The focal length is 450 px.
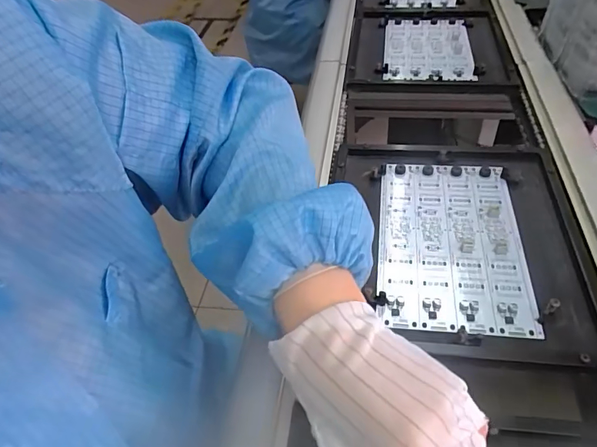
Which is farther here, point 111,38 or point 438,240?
point 438,240

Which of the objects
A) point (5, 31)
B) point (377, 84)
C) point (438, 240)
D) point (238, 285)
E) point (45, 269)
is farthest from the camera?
point (377, 84)

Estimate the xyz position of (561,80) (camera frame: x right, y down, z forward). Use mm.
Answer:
(358, -195, 595)

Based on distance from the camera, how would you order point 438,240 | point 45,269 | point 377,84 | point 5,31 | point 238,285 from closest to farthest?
point 5,31, point 45,269, point 238,285, point 438,240, point 377,84

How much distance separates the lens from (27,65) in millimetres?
201

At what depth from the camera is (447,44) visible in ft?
2.337

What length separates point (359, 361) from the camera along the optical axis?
0.764 ft

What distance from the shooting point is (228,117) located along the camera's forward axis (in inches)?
12.75

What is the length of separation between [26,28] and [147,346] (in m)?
0.184

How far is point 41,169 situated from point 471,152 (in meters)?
0.434

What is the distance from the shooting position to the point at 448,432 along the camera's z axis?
21.7 cm

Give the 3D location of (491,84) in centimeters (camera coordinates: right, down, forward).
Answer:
(26.7, -19.3, 61.1)

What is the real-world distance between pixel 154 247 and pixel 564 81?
592 mm

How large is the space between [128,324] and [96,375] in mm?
38

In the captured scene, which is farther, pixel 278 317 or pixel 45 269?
pixel 278 317

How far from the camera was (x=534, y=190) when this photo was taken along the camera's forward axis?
45.9 cm

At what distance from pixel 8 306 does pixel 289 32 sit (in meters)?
1.299

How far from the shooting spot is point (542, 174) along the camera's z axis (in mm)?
468

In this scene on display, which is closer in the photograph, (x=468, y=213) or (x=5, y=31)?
(x=5, y=31)

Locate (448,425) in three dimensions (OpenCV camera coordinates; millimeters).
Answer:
(74, 100, 218)

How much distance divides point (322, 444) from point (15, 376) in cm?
14.8

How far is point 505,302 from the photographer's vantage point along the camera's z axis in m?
0.368

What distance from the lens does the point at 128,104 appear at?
27.5 centimetres
